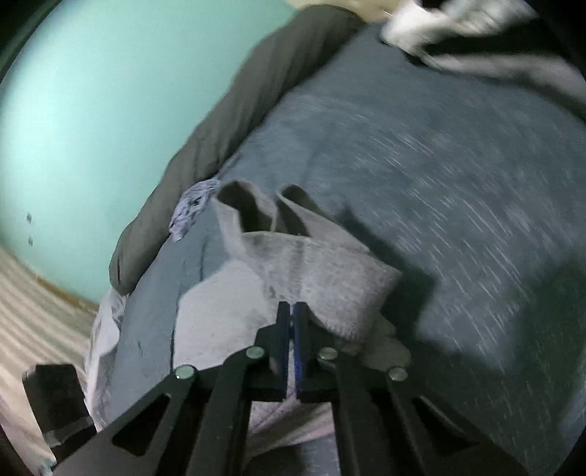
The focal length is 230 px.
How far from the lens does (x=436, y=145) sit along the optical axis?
0.507ft

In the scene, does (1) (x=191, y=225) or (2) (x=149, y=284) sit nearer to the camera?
(1) (x=191, y=225)

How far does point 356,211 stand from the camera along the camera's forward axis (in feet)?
0.66

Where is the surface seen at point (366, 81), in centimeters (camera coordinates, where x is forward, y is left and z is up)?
(31.5, -14.1, 31.4)

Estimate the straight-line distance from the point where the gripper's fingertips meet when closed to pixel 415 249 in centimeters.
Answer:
9.3

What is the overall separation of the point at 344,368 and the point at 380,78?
428 millimetres

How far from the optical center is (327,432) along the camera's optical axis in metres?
0.10

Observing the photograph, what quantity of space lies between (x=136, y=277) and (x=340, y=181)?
1227 mm

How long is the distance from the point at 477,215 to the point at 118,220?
1.62 metres

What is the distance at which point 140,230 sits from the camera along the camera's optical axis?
909 millimetres

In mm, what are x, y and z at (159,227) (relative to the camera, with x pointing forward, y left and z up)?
(862, 580, 95)

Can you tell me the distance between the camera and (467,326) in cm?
8.9

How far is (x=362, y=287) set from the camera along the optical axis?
98 millimetres

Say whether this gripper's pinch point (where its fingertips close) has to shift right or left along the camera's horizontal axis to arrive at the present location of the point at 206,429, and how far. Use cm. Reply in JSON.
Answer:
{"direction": "left", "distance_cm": 2.3}

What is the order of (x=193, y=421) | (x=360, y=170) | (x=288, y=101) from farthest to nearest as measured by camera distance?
(x=288, y=101) > (x=360, y=170) > (x=193, y=421)

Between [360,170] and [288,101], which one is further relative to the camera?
[288,101]

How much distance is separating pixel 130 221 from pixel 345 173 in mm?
1418

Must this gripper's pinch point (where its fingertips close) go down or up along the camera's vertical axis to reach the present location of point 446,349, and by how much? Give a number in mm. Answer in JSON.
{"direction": "down", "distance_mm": 19}

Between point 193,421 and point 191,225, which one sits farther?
point 191,225

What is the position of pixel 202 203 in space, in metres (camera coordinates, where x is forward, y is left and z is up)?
(0.689, 0.295, 0.153)

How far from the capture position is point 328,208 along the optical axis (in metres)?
0.23

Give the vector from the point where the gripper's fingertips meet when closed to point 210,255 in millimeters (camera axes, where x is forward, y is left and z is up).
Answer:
(298, 162, 24)

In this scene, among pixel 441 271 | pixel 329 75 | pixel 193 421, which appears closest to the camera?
pixel 193 421

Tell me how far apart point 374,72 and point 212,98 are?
858 millimetres

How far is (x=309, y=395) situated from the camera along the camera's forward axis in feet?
0.20

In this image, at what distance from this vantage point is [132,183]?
1014 mm
